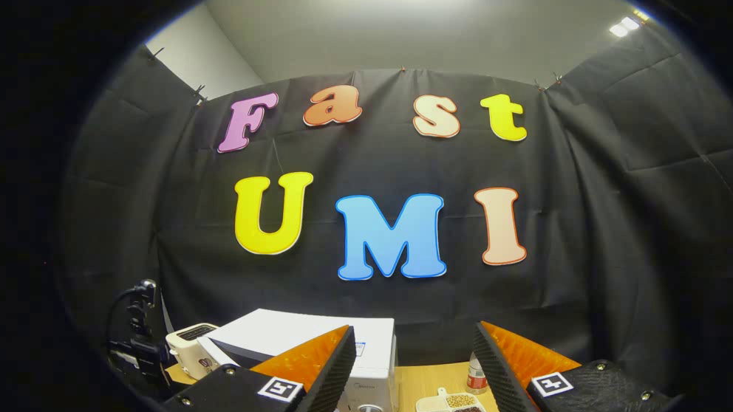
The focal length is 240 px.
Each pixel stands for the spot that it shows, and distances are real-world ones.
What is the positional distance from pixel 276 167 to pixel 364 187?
35.5 centimetres

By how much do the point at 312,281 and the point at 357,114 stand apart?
2.365 ft

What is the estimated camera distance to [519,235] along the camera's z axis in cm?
71.1

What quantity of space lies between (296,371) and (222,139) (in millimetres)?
1111

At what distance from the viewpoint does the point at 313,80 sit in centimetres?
94.9

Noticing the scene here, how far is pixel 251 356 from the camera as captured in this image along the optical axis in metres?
0.337

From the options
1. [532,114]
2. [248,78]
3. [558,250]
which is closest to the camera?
[558,250]

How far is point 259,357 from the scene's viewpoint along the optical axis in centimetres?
33.4

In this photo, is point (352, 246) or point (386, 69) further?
point (386, 69)

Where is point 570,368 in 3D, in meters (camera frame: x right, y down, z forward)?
(0.087, 0.081, 0.049)

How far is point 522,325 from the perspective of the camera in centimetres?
60.2

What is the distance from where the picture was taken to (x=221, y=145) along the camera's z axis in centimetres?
88.1

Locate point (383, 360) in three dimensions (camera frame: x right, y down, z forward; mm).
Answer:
(17, 309, 334)

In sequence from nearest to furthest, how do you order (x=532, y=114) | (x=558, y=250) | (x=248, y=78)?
(x=558, y=250), (x=532, y=114), (x=248, y=78)

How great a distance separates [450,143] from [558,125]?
0.566 metres

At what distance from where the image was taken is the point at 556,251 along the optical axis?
0.646 m

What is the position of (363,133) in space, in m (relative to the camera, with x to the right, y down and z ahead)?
(-0.021, -0.313, 0.861)

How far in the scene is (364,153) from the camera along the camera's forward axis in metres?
0.842

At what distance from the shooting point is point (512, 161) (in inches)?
31.20

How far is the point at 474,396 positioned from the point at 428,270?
48.1 cm

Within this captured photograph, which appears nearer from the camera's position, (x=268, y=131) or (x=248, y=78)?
(x=268, y=131)

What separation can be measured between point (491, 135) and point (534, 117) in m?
0.294
